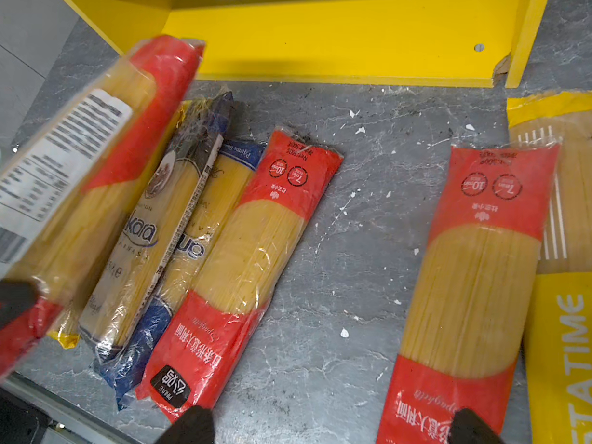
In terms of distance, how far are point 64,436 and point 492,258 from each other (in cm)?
46.3

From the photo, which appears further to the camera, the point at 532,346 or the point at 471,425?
the point at 532,346

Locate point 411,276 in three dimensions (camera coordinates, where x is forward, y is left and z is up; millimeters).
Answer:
(285, -107, -47)

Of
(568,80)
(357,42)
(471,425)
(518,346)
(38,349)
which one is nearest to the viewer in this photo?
(471,425)

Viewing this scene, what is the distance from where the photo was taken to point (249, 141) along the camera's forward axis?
41.0cm

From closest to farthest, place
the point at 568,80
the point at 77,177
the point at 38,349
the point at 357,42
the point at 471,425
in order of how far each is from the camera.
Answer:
the point at 471,425 < the point at 77,177 < the point at 568,80 < the point at 357,42 < the point at 38,349

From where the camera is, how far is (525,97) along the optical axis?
0.299 meters

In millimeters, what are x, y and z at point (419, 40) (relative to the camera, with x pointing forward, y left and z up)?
(353, -138, 188)

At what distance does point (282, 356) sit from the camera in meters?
0.306

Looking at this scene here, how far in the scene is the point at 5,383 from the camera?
426 millimetres

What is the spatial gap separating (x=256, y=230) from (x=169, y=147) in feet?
0.457

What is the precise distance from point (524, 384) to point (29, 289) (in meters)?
0.367

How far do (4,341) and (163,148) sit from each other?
8.75 inches

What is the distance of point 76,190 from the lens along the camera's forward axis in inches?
9.99

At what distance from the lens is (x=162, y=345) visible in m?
0.326

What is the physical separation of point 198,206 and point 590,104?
0.375 meters

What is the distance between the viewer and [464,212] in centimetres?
25.3

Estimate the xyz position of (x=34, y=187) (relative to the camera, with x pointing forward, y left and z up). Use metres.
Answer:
(0.238, 0.172, 0.021)

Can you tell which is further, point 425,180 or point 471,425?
point 425,180

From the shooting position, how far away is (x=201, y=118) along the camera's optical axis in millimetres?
361

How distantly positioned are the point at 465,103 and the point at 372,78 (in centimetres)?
10.5

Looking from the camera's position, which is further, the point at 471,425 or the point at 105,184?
the point at 105,184

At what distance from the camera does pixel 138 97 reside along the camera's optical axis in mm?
270
